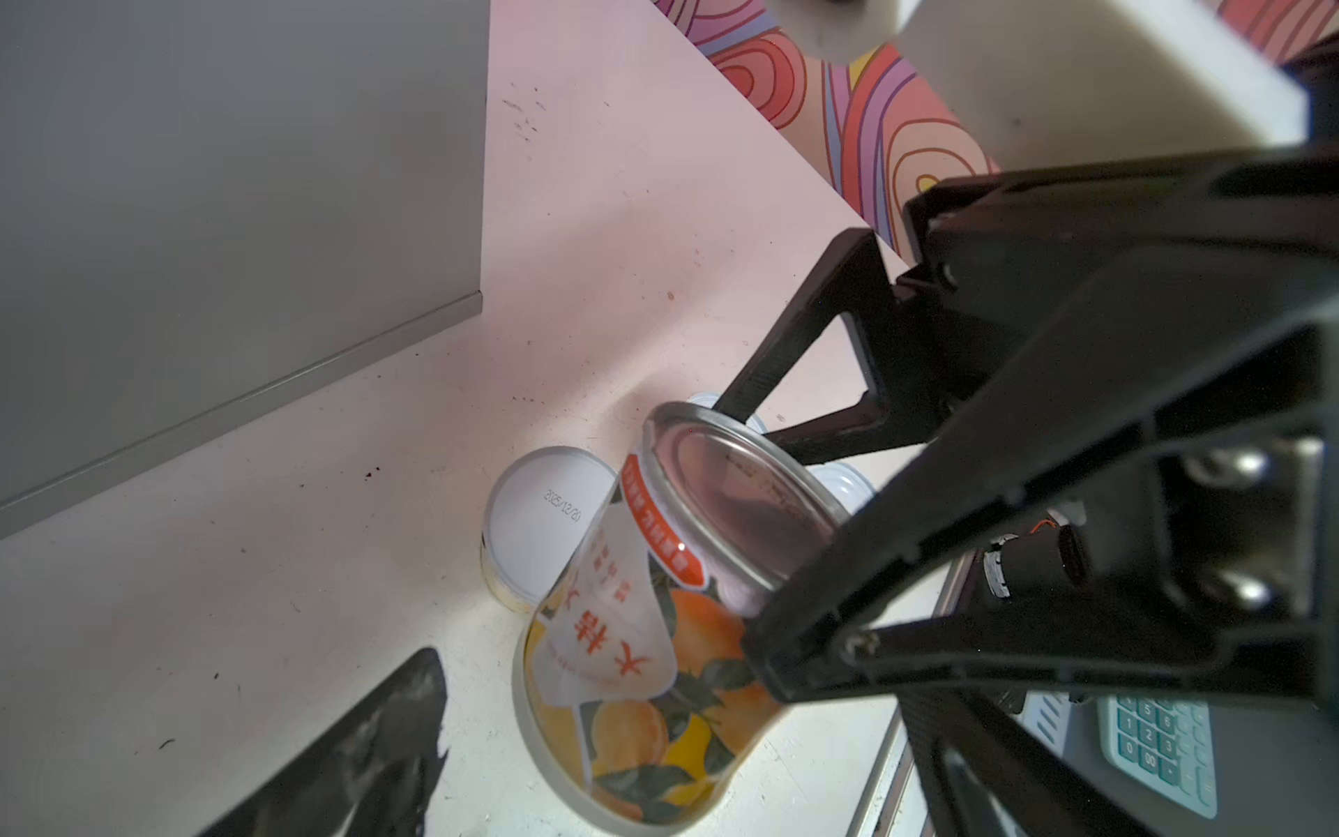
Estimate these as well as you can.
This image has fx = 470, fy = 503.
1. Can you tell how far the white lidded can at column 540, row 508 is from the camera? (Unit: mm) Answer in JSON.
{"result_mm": 232}
